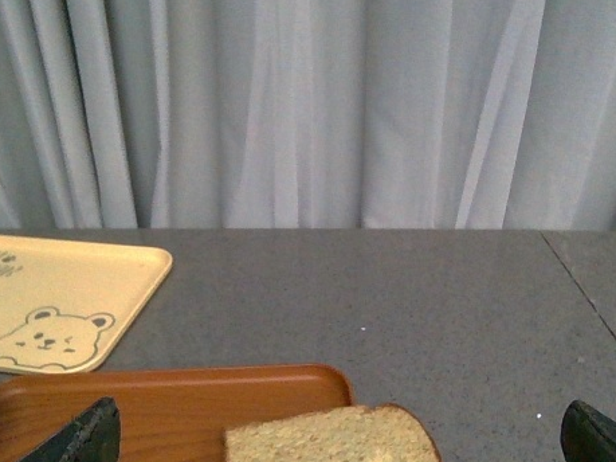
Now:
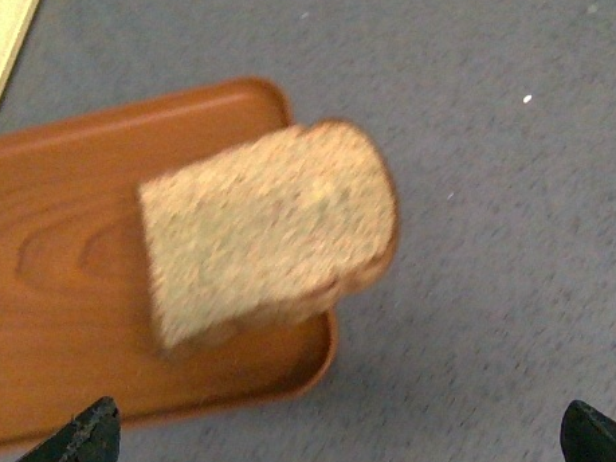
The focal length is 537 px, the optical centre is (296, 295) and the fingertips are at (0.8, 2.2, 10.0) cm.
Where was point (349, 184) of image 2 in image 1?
[405, 456]
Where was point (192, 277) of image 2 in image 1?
out of view
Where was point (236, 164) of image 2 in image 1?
[312, 426]
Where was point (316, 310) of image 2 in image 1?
out of view
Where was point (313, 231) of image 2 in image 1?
out of view
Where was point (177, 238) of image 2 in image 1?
out of view
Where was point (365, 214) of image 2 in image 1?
out of view
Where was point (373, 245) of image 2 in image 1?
out of view
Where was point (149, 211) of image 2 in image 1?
[232, 452]
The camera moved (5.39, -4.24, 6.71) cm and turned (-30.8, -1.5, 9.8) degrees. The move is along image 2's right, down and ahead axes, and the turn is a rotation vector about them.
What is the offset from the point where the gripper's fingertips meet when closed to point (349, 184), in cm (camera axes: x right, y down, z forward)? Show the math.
Same point in image 1: (405, 456)
Lens distortion: small
Corrected for the turn = (405, 456) rotated by (30.8, 1.5, -9.8) degrees = (420, 139)
Parallax in x = 420 - 349 = 71 px
Pixels from centre = 420 - 296 = 124 px
Depth = (focal length * move right - pixels from centre * move ahead) / parallax = (537 * 5.39 - 124 * 6.71) / 71 = (2894.43 - 832.04) / 71 = 2062.39 / 71 = 29.0 cm
Right of the camera = (x - centre x) * depth / focal length = (349 - 296) * 29.0 / 537 = 2.9 cm
Down from the camera = (y - centre y) * depth / focal length = (184 - 295) * 29.0 / 537 = -6.0 cm
From the fingertips = (right, down, depth) - fingertips = (2.9, -6.0, 29.0) - (0.8, 2.2, 10.0) = (2.1, -8.2, 19.0) cm
Between the fingers? no
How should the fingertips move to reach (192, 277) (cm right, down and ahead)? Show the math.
Same point in image 1: out of view, so can't triangulate
Depth by eye ~ 29.1 cm
Right of the camera = (x - centre x) * depth / focal length = (192 - 296) * 29.1 / 537 = -5.6 cm
Down from the camera = (y - centre y) * depth / focal length = (277 - 295) * 29.1 / 537 = -1.0 cm
From the fingertips = (right, down, depth) - fingertips = (-5.6, -1.0, 29.1) - (0.8, 2.2, 10.0) = (-6.4, -3.2, 19.1) cm
Between the fingers? no
